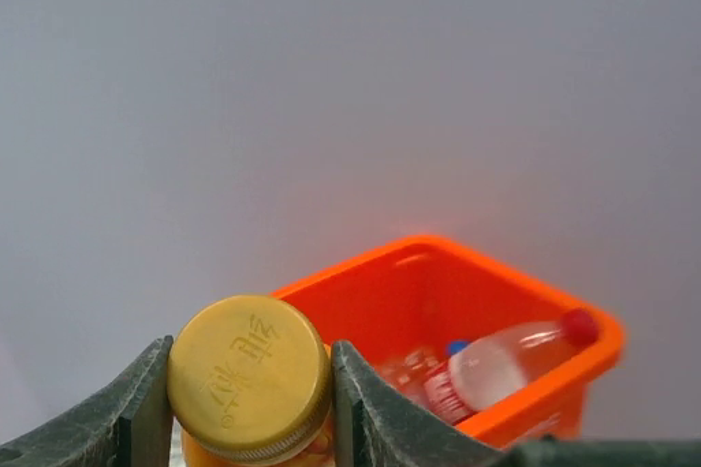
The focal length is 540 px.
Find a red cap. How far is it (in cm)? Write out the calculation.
Pixel: (578, 325)
Endpoints: (565, 337), (593, 319)
Size in pixels = √((593 - 565)² + (337 - 319)²) = 33 px
Physical size ≈ 3.1 cm
Depth = focal length · physical size / size in pixels = 540 · 3.1 / 33 = 50.7 cm
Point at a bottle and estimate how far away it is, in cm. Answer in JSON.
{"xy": [250, 393], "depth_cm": 12.2}
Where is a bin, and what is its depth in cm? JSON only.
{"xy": [420, 291], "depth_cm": 69.9}
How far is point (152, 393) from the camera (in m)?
0.111
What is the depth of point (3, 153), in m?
0.794
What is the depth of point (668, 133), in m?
0.558
